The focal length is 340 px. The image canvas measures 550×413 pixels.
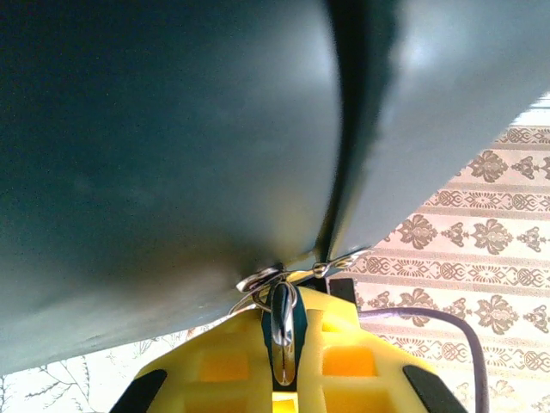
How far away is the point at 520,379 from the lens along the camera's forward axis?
0.567 metres

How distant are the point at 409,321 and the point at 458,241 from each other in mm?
179

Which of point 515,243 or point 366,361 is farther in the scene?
point 515,243

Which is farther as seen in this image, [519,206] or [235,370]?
[519,206]

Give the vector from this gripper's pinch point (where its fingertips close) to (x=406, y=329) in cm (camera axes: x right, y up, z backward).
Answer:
(23.2, -18.9, -51.3)

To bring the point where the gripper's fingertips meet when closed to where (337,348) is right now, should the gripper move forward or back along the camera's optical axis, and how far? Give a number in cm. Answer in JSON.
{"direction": "back", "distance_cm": 2.2}

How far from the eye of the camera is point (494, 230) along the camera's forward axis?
631mm

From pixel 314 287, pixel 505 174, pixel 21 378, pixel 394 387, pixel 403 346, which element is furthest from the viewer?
pixel 505 174

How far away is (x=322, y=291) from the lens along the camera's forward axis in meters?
0.222

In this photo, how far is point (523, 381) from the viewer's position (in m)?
0.565

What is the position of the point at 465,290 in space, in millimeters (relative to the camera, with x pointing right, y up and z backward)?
(345, -153, -611)

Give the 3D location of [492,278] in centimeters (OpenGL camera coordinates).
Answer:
(39.6, -13.1, -61.1)

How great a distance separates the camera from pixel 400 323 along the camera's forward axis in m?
0.610

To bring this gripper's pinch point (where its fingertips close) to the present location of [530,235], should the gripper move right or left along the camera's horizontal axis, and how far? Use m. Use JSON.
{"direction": "right", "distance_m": 0.472}

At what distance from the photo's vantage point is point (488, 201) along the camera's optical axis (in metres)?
0.645

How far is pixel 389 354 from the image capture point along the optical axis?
6.8cm

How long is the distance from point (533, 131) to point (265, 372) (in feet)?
2.682

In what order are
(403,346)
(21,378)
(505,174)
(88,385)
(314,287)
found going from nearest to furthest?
(21,378), (88,385), (314,287), (403,346), (505,174)

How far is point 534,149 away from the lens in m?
0.659

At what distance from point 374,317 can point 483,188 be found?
332 mm

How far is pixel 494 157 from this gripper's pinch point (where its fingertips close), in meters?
0.729

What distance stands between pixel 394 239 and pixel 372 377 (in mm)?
623

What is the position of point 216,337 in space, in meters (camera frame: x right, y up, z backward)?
(-0.014, -0.030, -0.076)

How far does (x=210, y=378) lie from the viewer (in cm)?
6.9

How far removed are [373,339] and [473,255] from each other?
2.140ft

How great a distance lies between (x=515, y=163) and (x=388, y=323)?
0.406 metres

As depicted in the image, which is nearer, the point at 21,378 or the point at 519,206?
the point at 21,378
